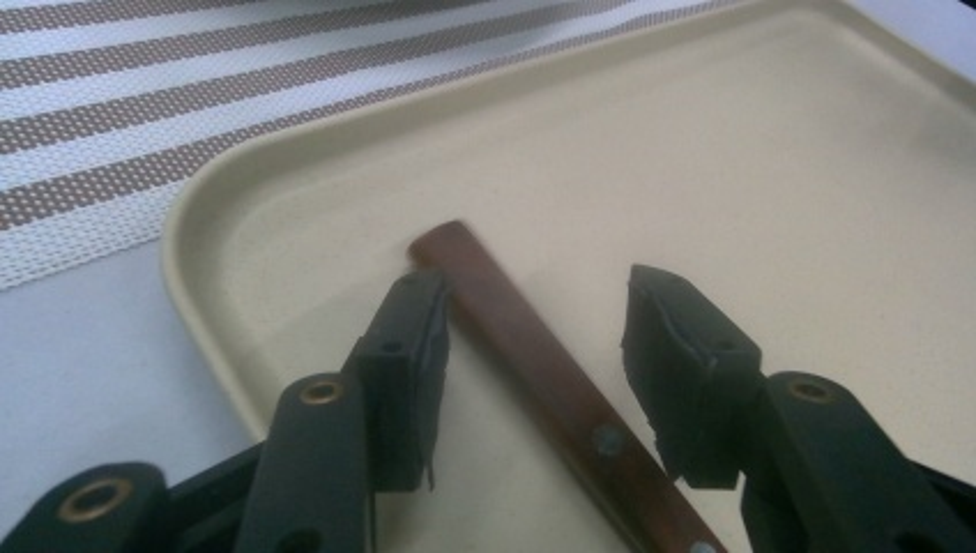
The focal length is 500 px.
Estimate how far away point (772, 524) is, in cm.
6.4
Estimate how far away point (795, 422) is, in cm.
6.1
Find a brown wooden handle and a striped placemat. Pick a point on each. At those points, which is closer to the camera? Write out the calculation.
Brown wooden handle: pixel (641, 501), depth ≈ 9.2 cm
Striped placemat: pixel (148, 81), depth ≈ 14.1 cm
Depths: 9.2 < 14.1
Answer: brown wooden handle
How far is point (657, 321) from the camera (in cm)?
8.5
